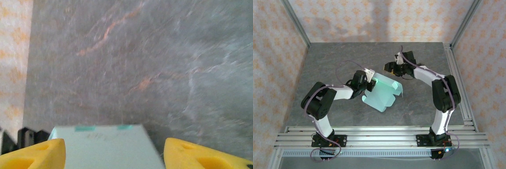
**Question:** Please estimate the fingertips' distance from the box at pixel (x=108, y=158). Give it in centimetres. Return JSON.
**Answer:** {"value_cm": 5.3}

